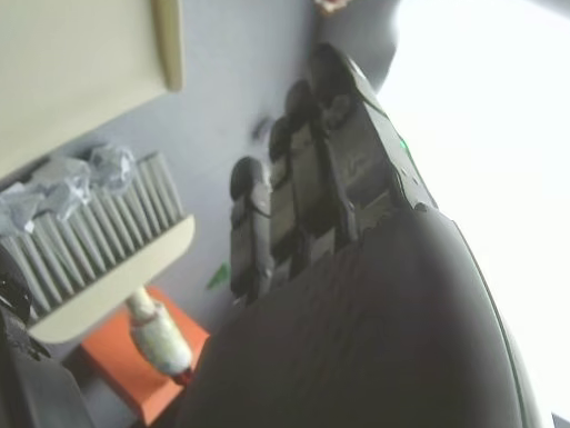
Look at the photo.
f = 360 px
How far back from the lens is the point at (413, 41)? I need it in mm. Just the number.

378

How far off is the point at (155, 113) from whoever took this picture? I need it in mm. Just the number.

285

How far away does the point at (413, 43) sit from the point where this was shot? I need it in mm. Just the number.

380

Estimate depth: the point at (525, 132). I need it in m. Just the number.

0.396

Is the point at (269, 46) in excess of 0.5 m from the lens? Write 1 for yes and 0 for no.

0

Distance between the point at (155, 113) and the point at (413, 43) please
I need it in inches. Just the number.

10.8

